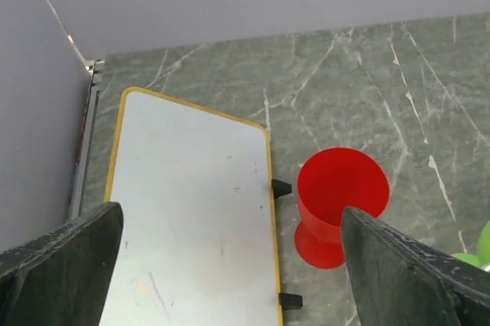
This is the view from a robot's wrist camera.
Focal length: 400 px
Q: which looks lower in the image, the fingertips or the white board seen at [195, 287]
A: the white board seen at [195, 287]
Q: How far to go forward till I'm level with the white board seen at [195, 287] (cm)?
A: 8.6
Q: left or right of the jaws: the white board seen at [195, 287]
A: left
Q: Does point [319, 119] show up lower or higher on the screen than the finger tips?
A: higher
